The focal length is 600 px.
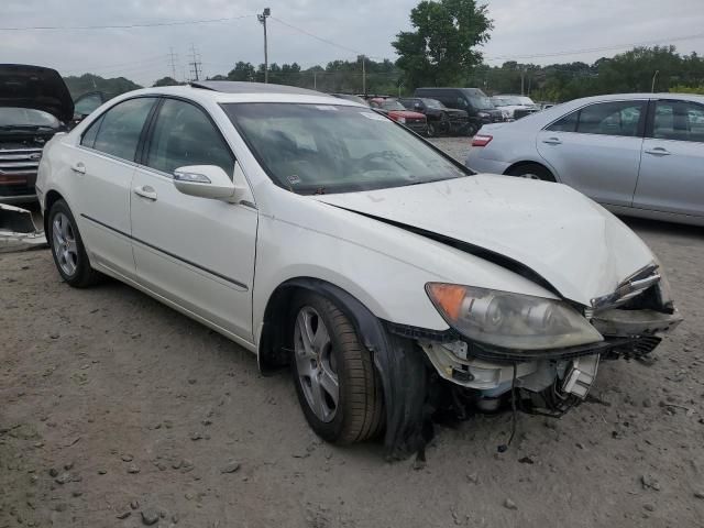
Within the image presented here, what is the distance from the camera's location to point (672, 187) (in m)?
6.14

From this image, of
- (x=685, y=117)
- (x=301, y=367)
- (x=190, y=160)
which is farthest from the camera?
(x=685, y=117)

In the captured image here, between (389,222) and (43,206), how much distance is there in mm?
3582

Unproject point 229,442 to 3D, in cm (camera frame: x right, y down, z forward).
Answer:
(-56, 82, 275)

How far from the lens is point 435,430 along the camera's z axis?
2.79m

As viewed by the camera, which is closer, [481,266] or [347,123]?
[481,266]

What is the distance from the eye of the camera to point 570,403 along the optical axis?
245 centimetres

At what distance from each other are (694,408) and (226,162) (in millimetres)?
2690

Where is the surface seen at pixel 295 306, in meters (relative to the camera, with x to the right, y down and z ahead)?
(-0.26, 0.20, 2.80)

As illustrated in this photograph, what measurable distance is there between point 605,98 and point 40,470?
6.46 metres

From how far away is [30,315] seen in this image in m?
4.20

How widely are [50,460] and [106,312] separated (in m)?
1.75

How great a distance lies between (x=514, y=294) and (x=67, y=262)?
3.79m

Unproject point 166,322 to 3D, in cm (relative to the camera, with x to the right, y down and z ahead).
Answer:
(-125, 40, 406)

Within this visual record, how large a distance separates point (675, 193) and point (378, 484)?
16.8 ft

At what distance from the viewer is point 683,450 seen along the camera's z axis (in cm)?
267

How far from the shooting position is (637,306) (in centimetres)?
281

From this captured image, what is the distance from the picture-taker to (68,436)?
109 inches

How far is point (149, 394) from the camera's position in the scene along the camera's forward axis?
316cm

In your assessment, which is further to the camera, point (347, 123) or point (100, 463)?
point (347, 123)

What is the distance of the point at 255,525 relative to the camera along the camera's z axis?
7.38 feet

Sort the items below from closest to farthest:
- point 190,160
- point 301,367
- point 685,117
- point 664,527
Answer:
point 664,527 < point 301,367 < point 190,160 < point 685,117

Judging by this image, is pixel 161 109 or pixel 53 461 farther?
pixel 161 109
